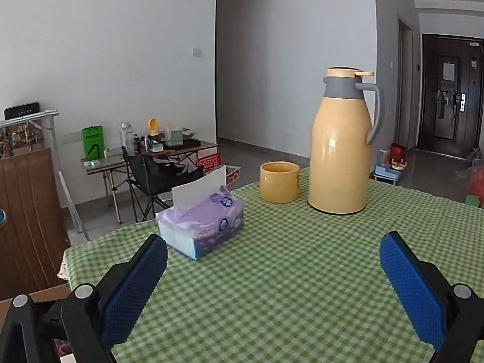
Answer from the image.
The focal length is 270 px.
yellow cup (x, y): (279, 181)
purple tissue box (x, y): (201, 223)
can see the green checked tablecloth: yes
